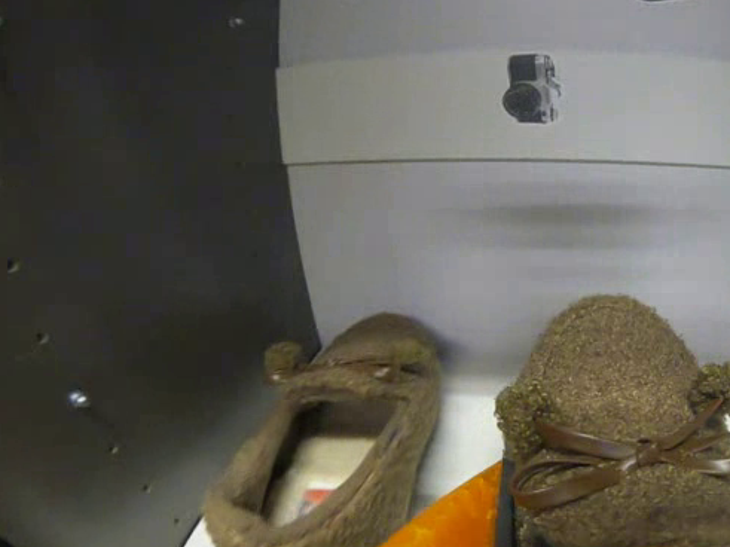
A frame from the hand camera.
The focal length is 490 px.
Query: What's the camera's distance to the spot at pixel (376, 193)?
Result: 300 millimetres
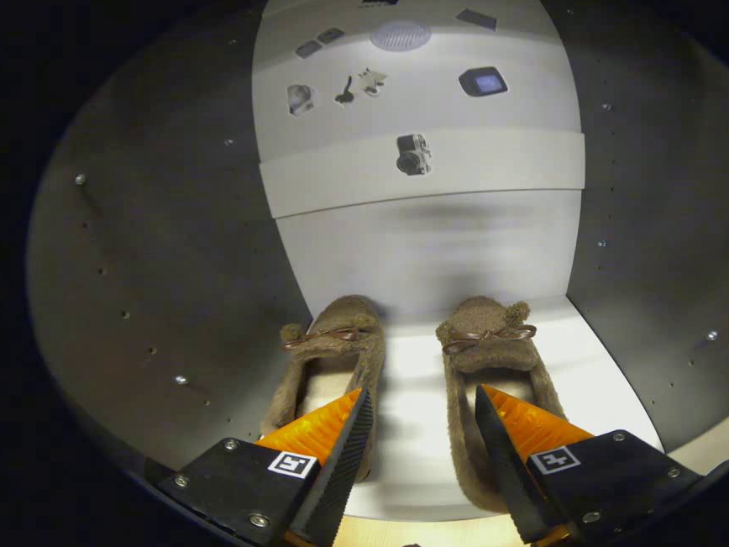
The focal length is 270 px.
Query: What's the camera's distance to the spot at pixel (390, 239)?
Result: 279 millimetres
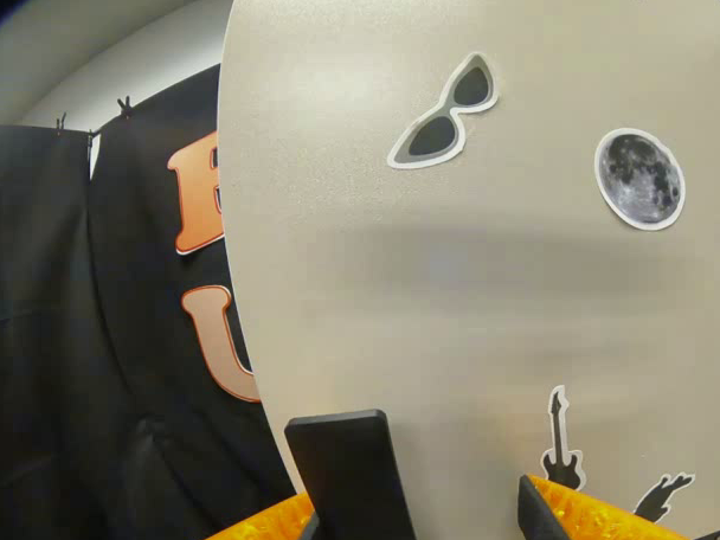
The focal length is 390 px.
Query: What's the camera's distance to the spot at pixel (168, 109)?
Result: 829 millimetres
